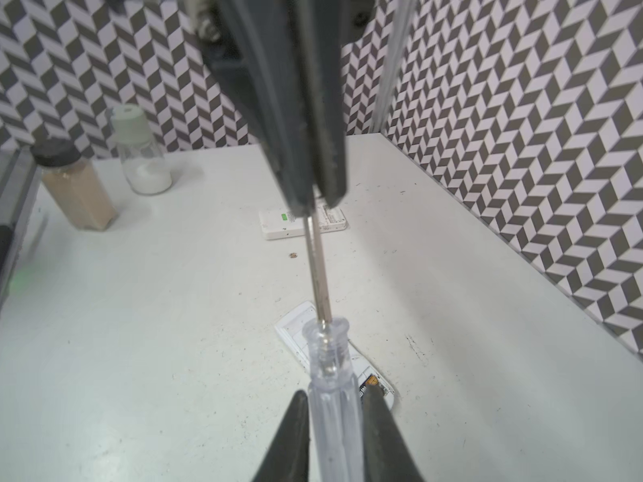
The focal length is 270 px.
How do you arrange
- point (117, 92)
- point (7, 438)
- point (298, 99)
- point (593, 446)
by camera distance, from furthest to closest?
point (117, 92) > point (593, 446) > point (7, 438) > point (298, 99)

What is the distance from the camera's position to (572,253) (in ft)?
1.354

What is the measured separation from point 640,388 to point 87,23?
0.924m

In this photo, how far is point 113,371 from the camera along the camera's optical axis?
0.265 metres

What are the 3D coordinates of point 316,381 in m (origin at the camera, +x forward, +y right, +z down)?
(0.090, -0.002, 0.045)

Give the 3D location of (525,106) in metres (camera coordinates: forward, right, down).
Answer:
(0.443, 0.333, -0.207)

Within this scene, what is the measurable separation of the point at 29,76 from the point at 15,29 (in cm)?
5.8

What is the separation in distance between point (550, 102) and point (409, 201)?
9.85 inches

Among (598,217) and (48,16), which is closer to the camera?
(598,217)

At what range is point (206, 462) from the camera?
8.77 inches

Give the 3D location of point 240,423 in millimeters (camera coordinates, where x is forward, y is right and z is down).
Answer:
(245, -76, 162)

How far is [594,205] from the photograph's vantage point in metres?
0.382

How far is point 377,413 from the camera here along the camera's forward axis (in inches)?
2.81

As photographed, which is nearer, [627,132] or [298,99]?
[298,99]

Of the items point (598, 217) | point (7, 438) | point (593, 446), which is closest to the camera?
point (7, 438)

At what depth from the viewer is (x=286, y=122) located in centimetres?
6.9

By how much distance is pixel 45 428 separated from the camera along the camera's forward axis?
0.228 metres

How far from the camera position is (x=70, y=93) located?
49.0cm

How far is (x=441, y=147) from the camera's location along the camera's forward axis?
0.599 meters

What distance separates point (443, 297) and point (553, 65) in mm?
362

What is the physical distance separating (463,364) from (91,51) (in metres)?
0.722

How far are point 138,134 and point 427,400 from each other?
502 mm

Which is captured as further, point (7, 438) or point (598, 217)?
point (598, 217)
